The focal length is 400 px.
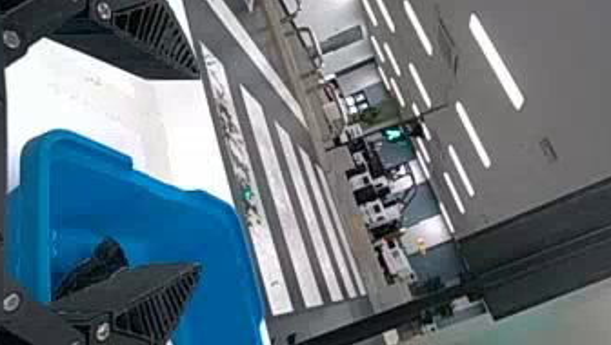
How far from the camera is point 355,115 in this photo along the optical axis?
853.2 cm

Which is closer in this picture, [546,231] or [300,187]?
[546,231]

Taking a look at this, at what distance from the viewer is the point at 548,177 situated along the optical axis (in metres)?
4.248

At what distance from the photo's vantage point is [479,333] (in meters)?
2.050

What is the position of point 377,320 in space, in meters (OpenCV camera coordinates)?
(0.280, 0.574, 1.514)

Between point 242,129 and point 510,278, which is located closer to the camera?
point 510,278

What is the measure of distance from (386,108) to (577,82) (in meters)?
5.466

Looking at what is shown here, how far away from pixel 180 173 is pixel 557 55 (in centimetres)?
363.4

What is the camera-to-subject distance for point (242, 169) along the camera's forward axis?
304.9 cm

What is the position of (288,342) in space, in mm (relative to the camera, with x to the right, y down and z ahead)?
(-110, 1130, 2643)

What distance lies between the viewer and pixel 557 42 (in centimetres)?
308.6

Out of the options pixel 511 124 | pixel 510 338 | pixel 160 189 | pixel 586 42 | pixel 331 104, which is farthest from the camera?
pixel 331 104

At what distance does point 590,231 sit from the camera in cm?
139.4

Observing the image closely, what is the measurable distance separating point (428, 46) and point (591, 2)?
13.822ft

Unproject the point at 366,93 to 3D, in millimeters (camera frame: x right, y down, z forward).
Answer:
(1329, -1717, 8475)

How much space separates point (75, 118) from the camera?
1.217 feet

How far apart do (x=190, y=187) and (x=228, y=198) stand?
0.105m

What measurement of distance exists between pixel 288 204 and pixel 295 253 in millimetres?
567

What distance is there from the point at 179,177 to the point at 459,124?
22.490 feet

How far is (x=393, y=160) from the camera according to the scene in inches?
356.81

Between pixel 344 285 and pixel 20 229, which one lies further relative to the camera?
pixel 344 285

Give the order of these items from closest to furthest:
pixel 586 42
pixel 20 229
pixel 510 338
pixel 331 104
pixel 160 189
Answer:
1. pixel 20 229
2. pixel 160 189
3. pixel 510 338
4. pixel 586 42
5. pixel 331 104

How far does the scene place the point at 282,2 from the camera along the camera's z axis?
814.4 cm
